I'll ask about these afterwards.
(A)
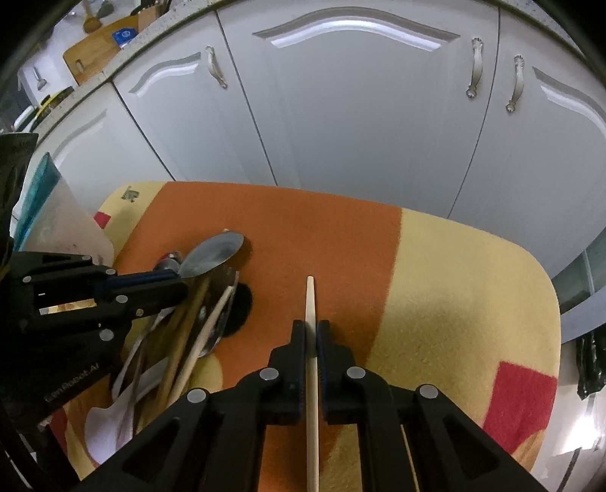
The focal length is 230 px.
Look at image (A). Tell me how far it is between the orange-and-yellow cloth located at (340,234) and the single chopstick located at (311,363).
8.6 cm
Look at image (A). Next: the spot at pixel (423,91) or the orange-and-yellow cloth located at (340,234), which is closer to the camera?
the orange-and-yellow cloth located at (340,234)
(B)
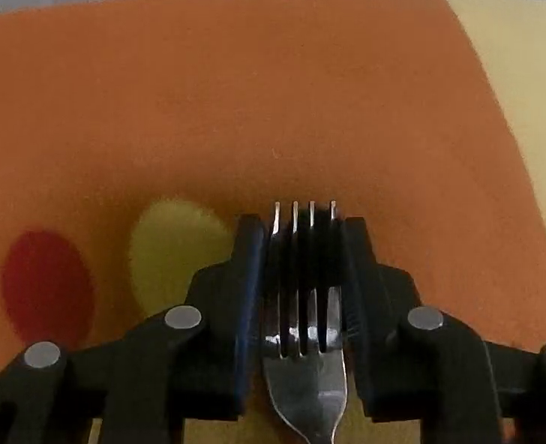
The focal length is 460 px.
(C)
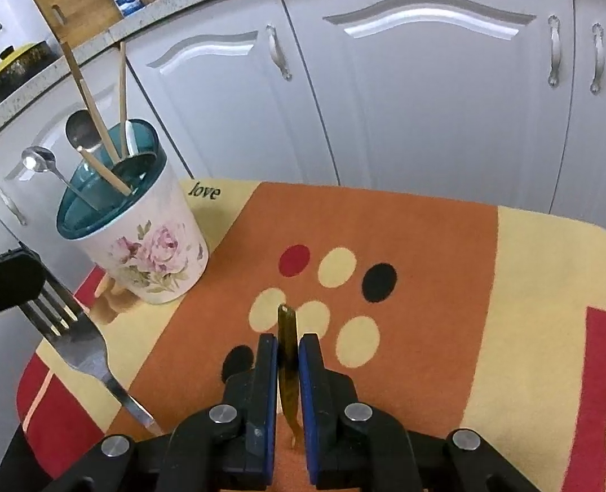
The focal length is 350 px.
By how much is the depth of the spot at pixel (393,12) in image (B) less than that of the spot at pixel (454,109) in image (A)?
8.0 cm
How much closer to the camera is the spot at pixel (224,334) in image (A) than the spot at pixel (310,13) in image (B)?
2.6 cm
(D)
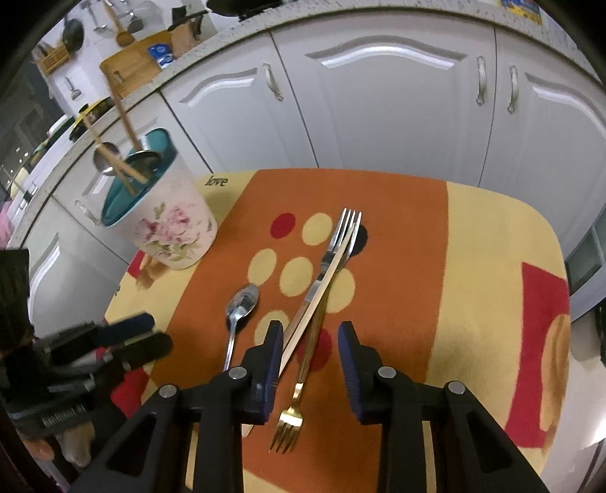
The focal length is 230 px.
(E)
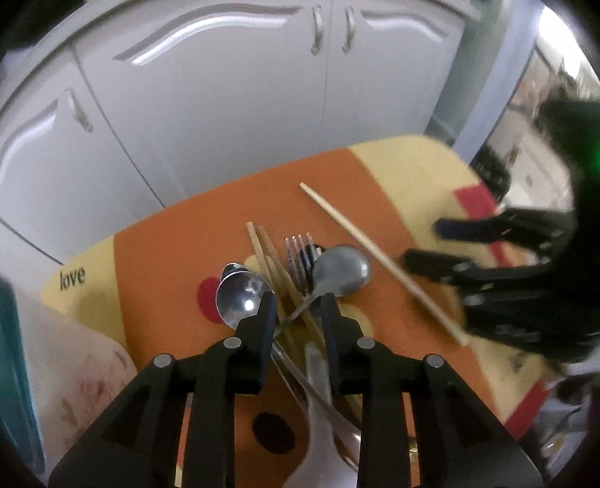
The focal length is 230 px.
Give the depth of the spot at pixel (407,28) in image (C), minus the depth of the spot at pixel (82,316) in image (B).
30.9 cm
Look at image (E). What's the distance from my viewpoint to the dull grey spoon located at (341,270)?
15.2 cm
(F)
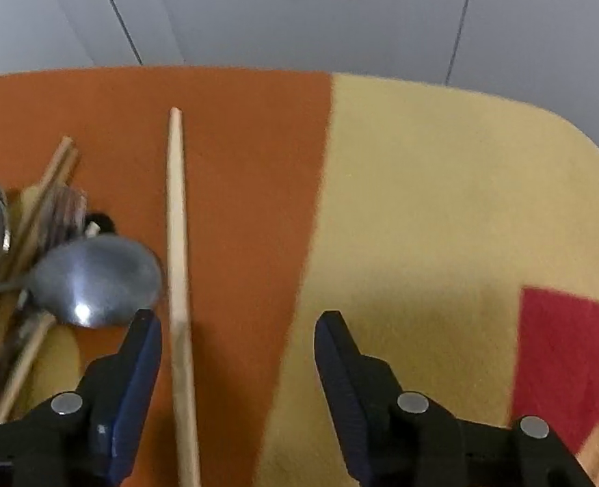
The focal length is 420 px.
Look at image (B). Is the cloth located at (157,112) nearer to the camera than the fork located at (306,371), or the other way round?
the fork
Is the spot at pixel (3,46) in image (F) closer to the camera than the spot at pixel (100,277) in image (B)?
no
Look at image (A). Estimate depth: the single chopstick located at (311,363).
11.4 cm
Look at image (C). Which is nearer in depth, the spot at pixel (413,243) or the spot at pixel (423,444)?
the spot at pixel (423,444)
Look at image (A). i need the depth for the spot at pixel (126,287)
10.6 cm
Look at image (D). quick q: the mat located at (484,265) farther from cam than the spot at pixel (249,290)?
no
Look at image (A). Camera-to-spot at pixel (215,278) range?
14.2 cm
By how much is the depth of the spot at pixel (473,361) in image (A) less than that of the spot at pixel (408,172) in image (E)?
11.8 cm
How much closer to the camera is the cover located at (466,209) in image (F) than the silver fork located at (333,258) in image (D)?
4.6 cm
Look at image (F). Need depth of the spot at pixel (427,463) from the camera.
6.7 cm
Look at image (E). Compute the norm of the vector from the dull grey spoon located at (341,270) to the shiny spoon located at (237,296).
7.2 cm
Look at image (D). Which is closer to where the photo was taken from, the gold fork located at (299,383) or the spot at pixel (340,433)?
the spot at pixel (340,433)
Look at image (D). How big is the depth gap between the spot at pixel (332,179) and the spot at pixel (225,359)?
8.4 cm
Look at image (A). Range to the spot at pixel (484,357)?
10.1 cm
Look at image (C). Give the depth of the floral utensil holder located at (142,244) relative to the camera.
26.2 cm
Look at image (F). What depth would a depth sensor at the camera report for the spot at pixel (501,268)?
15.0 cm
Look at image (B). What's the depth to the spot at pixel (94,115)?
13.7 cm
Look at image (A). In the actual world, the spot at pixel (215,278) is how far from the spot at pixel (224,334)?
3.6 cm
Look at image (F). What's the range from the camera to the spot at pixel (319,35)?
48.4 cm
